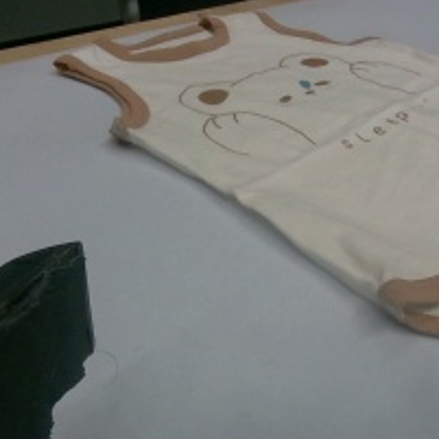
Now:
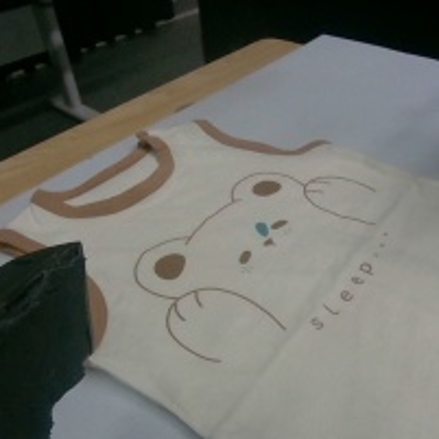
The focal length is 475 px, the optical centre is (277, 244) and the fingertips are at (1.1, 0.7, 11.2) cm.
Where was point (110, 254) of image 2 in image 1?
[159, 84]
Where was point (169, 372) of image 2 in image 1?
[199, 152]
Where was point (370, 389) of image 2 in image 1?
[391, 187]
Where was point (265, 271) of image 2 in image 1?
[303, 109]
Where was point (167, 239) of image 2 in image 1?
[214, 81]
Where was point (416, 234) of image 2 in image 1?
out of view
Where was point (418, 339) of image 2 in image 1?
out of view
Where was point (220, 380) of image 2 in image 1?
[246, 164]
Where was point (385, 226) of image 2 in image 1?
[425, 95]
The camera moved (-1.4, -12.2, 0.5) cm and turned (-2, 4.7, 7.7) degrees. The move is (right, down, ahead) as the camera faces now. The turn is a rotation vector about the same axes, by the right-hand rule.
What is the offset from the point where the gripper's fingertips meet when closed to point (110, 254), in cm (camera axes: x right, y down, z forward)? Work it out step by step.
In image 1: (159, 84)
Lens distortion: small
Without the rotation = (159, 84) rotated by (2, -4.7, -7.7) degrees = (93, 82)
Shift in y = 82 − 254 = -172 px
Pixels from centre = 82 − 244 = -162 px
Depth = (focal length × move down − pixels from centre × move ahead) ÷ shift = (475 × (-12.2) − (-162) × 0.5) ÷ (-172) = (-5795 − (-81)) ÷ (-172) = -5714 ÷ (-172) = 33.2 cm
Right of the camera = (x − centre x) × depth ÷ focal length = (110 − 277) × 33.2 ÷ 475 = -11.7 cm
Down from the camera = (y − centre y) × depth ÷ focal length = (254 − 244) × 33.2 ÷ 475 = 0.7 cm
Offset = (right, down, depth) − fingertips = (-11.7, 0.7, 33.2) − (1.1, 0.7, 11.2) = (-12.8, 0.0, 22.0) cm
Between the fingers? no
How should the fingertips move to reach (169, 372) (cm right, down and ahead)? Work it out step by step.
In image 1: (199, 152)
Lens distortion: small
Without the rotation = (199, 152) rotated by (2, -4.7, -7.7) degrees = (145, 147)
Shift in y = 147 − 372 = -225 px
Pixels from centre = 147 − 244 = -97 px
Depth = (focal length × move down − pixels from centre × move ahead) ÷ shift = (475 × (-12.2) − (-97) × 0.5) ÷ (-225) = (-5795 − (-48.5)) ÷ (-225) = -5746.5 ÷ (-225) = 25.5 cm
Right of the camera = (x − centre x) × depth ÷ focal length = (169 − 277) × 25.5 ÷ 475 = -5.8 cm
Down from the camera = (y − centre y) × depth ÷ focal length = (372 − 244) × 25.5 ÷ 475 = 6.9 cm
Offset = (right, down, depth) − fingertips = (-5.8, 6.9, 25.5) − (1.1, 0.7, 11.2) = (-6.9, 6.2, 14.3) cm
Between the fingers? no
